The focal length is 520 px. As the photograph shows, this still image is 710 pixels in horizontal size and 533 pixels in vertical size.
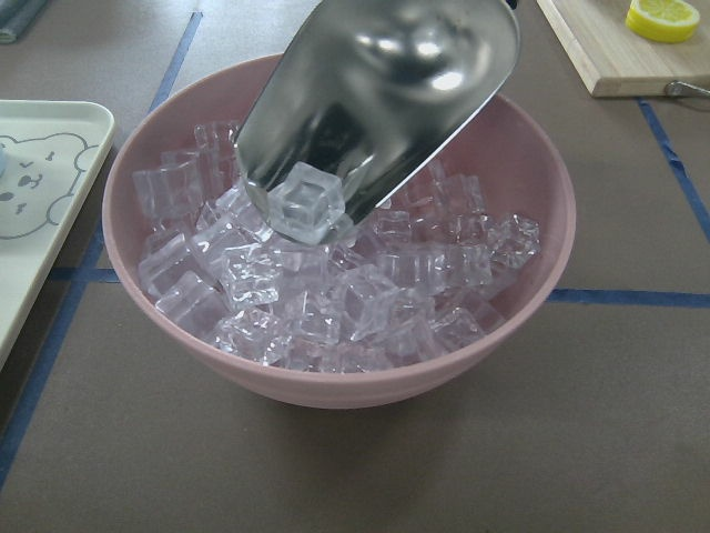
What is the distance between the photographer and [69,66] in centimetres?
44.1

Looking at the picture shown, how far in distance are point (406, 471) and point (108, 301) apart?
19.0cm

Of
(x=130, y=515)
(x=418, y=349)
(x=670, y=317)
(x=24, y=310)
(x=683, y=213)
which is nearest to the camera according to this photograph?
(x=418, y=349)

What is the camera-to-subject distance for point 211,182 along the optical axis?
0.851 feet

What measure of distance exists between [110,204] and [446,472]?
0.19m

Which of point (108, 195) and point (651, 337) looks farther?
point (651, 337)

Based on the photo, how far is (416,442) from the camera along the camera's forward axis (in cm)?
25.1

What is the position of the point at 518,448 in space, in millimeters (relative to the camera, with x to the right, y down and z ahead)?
(79, 87, 250)

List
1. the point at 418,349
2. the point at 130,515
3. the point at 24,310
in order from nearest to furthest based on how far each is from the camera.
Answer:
the point at 418,349 < the point at 130,515 < the point at 24,310

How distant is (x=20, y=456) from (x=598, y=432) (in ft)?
0.92

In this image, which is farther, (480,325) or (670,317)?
(670,317)

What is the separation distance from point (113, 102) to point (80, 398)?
10.03 inches

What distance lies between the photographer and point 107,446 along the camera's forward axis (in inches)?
9.67

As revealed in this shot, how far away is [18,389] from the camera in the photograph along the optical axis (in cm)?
26.2

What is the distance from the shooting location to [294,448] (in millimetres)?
247

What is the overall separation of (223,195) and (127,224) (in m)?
0.05

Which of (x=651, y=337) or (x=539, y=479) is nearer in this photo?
(x=539, y=479)

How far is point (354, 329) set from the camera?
0.688ft

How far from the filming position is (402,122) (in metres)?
0.22

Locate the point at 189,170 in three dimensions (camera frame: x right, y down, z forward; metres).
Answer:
(-0.081, -0.048, 0.250)

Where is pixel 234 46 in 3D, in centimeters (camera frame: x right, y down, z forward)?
(-10.9, -20.2, 46.7)

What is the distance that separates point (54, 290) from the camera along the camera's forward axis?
0.30 metres

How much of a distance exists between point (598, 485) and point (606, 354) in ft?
0.24
